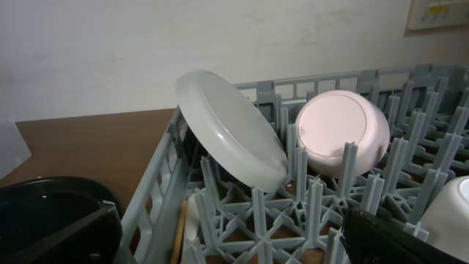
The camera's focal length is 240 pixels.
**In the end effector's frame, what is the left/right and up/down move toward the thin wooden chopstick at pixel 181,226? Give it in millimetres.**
60 left / 142 down

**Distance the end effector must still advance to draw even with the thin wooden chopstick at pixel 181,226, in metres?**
0.133

